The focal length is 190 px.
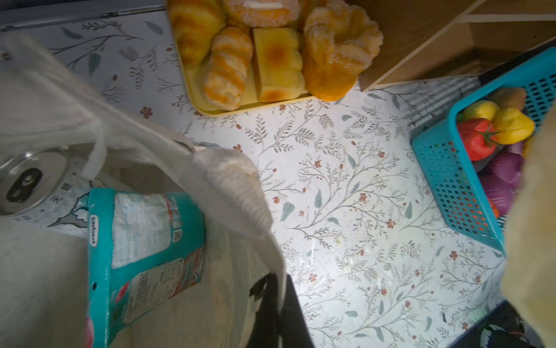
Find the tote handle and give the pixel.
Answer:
(234, 193)

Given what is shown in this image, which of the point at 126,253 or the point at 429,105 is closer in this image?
the point at 126,253

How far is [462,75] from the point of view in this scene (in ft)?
1.44

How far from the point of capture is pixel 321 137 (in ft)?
1.18

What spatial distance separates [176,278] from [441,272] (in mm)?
488

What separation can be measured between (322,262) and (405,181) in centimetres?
22.9

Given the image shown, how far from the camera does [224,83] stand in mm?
279

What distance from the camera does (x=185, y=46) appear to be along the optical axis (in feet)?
0.94

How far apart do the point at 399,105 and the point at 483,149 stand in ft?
0.55

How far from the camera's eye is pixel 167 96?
30.2 centimetres

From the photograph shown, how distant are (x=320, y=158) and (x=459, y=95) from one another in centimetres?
38.3

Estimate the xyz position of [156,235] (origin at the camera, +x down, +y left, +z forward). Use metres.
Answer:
(0.040, 0.085, 0.136)

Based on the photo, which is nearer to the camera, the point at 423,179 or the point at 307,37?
the point at 307,37

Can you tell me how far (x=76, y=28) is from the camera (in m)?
0.28

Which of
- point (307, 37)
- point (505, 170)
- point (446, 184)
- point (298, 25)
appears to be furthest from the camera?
point (505, 170)

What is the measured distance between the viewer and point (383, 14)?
1.021 feet

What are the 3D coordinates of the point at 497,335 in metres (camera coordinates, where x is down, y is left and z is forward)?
(0.296, -0.432, 0.384)

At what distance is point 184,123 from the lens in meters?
0.30

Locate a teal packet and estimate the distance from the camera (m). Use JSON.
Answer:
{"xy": [141, 241], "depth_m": 0.126}

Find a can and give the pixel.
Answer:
(27, 180)
